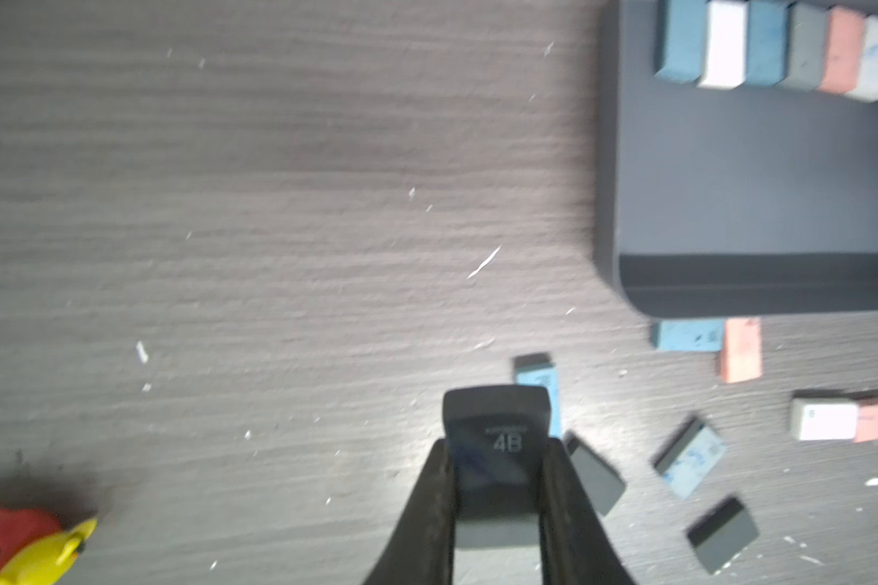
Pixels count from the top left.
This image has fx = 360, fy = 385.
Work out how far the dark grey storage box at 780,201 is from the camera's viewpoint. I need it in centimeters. The depth is 24.2 cm.
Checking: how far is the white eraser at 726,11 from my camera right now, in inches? Depth: 8.5 in.
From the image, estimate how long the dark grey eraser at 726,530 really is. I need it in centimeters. 4.5 cm.
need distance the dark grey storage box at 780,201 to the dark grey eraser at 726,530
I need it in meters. Close to 0.210 m.
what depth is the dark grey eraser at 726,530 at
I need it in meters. 0.245 m or so.
